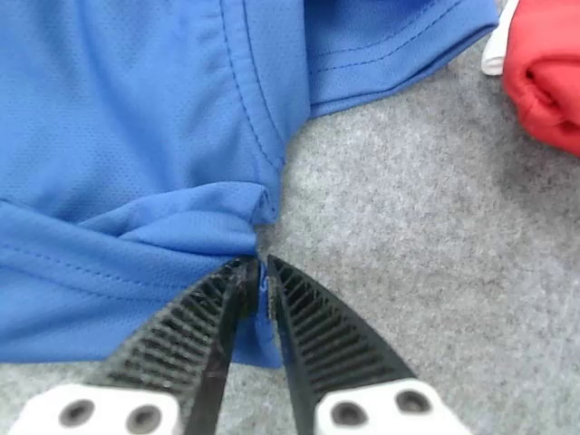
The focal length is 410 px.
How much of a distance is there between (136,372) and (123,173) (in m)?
0.062

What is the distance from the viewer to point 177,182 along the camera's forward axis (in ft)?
0.403

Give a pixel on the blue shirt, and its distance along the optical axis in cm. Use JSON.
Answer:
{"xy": [117, 137], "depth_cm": 12.4}

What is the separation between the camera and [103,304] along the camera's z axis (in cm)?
11.9

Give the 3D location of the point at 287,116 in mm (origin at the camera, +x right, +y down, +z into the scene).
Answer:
(1, -30, 128)

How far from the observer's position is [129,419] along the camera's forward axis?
70mm

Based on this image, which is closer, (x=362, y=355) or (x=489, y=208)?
(x=362, y=355)

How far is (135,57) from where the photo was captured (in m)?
0.124

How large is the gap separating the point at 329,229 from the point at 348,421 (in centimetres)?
7.2

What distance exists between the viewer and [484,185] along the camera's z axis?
14.7cm

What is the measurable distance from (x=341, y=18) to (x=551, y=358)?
0.138 metres

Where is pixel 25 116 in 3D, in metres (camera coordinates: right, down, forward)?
(-0.077, -0.028, 0.122)

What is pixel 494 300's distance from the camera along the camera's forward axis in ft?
0.474

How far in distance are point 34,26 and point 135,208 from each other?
0.061 m

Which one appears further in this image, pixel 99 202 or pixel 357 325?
pixel 99 202

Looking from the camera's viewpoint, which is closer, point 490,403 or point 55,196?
point 55,196

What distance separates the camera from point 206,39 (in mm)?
122

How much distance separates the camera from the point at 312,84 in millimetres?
137
